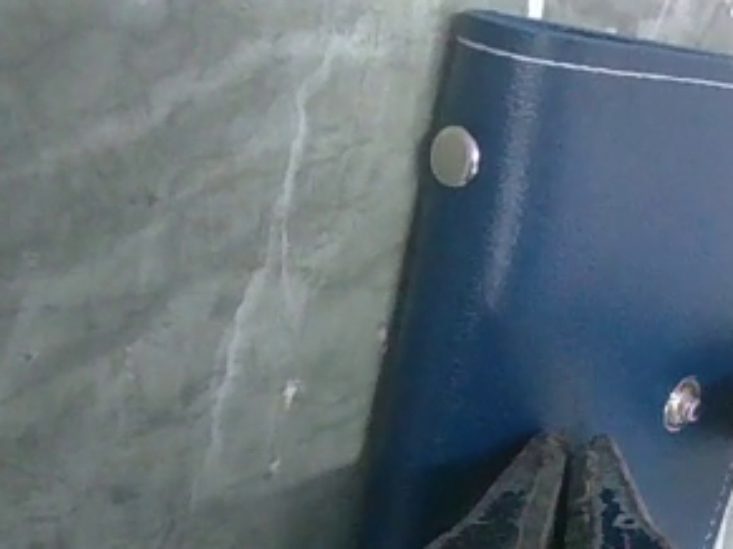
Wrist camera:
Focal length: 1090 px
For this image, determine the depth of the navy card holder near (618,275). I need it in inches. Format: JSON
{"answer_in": 5.7}
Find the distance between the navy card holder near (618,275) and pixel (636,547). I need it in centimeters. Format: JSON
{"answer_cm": 5.7}
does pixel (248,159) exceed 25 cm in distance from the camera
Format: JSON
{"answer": false}
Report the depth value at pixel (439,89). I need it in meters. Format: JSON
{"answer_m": 0.126}
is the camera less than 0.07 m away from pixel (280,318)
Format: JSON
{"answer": false}
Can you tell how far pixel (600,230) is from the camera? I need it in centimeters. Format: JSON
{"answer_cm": 14.0}
